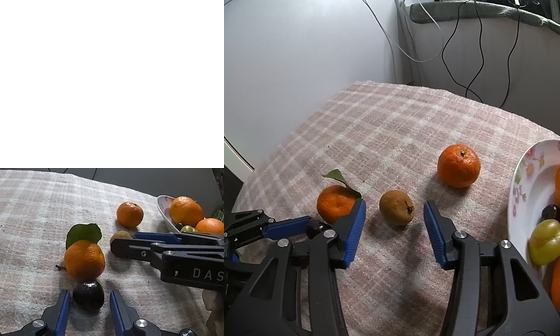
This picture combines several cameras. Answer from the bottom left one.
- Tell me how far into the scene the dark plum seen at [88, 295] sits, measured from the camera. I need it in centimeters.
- About 11.3 cm.
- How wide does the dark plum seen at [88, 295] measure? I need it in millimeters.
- About 25 mm.
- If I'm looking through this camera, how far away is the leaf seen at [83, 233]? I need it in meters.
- About 0.137 m.
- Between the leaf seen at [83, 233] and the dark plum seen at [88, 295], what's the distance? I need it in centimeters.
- About 5.5 cm.
